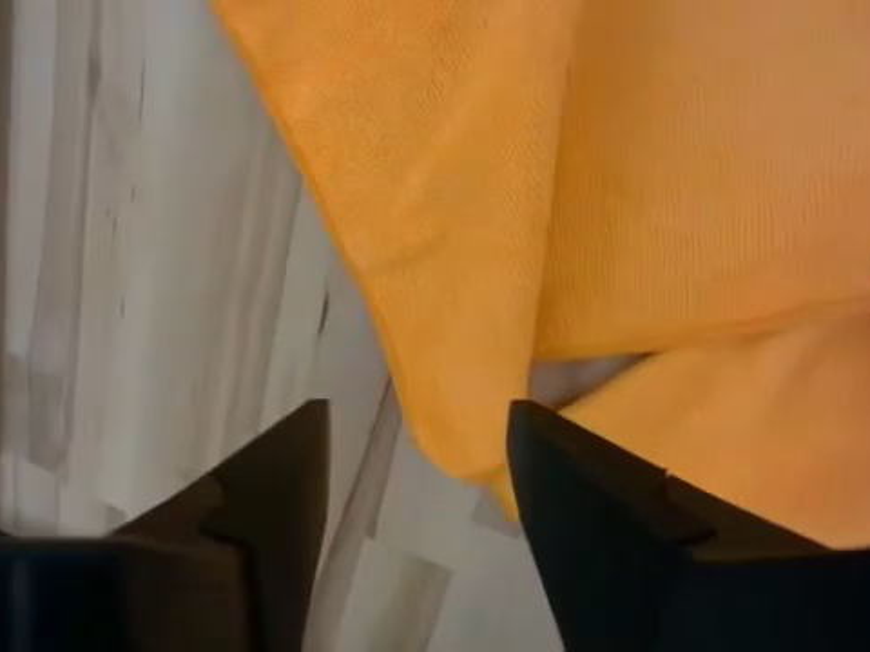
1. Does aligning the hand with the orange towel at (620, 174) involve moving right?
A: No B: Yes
B
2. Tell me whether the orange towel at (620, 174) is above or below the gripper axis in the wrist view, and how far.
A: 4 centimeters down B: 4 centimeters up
B
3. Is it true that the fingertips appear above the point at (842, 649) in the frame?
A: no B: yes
B
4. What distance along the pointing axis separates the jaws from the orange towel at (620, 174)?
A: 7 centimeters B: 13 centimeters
B
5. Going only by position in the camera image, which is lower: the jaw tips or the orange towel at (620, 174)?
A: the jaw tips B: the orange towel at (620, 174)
A
